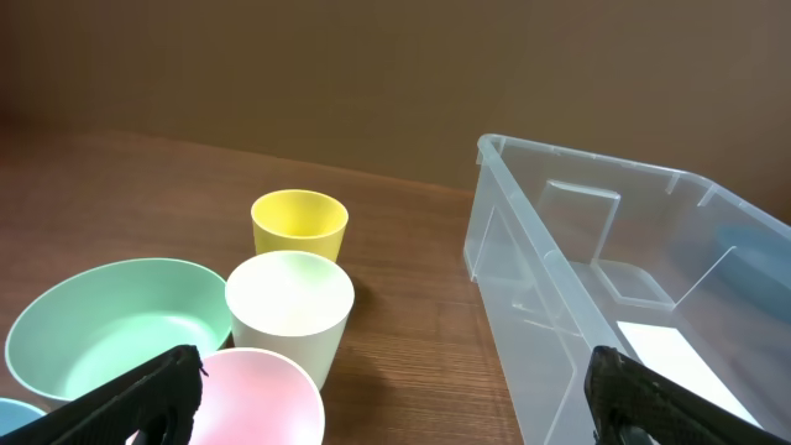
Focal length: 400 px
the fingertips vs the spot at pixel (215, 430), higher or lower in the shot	Higher.
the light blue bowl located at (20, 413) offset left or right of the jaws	Left by 7.0 inches.
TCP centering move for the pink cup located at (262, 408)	Left by 2.8 inches, down by 4.3 inches.
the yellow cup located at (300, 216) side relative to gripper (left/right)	Left.
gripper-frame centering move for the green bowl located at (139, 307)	Left by 7.6 inches, down by 4.5 inches.
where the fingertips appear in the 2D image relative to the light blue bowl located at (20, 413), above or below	Above.
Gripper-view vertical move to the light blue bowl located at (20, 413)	Down.
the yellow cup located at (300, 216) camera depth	14.1 inches.
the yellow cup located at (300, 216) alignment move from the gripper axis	Left by 3.4 inches, down by 3.2 inches.
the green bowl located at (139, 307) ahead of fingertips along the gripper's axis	6.6 inches.
